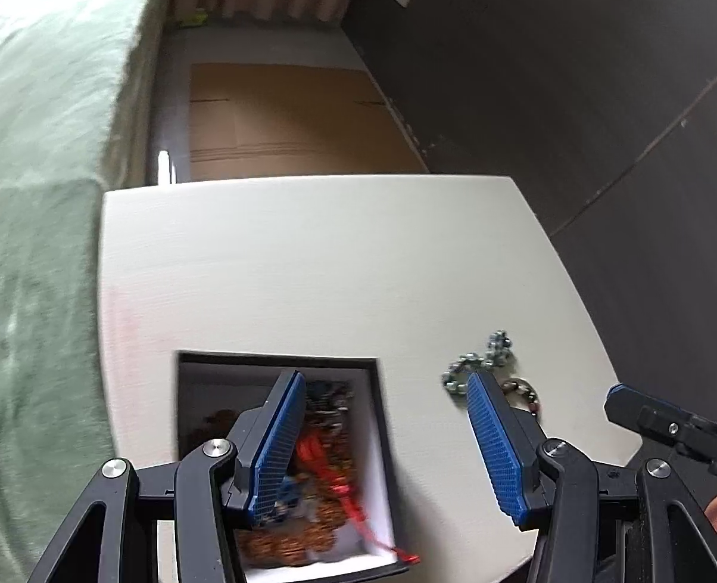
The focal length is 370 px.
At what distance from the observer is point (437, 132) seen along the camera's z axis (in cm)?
101.1

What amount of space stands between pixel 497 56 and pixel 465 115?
19.8cm

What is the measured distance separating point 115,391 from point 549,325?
36.4 centimetres

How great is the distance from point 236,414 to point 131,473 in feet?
0.397

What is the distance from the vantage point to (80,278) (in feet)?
0.669

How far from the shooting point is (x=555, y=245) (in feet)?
2.377

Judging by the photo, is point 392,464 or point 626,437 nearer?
point 392,464

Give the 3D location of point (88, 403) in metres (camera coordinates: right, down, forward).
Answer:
(-0.166, 0.069, 0.172)

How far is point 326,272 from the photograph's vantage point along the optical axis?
0.898 feet

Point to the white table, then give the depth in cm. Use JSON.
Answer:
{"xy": [323, 261], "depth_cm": 27.7}

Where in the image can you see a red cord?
(346,493)

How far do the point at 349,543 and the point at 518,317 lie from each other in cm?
24.1

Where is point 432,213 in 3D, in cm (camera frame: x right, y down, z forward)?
(7.1, -7.5, 34.2)

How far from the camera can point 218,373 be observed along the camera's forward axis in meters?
0.174

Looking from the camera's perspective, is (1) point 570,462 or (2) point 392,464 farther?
(2) point 392,464

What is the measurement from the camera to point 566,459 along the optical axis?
70 mm

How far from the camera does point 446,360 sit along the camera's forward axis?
27.3cm

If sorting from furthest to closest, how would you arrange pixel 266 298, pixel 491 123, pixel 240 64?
pixel 240 64 → pixel 491 123 → pixel 266 298

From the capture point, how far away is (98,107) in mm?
279
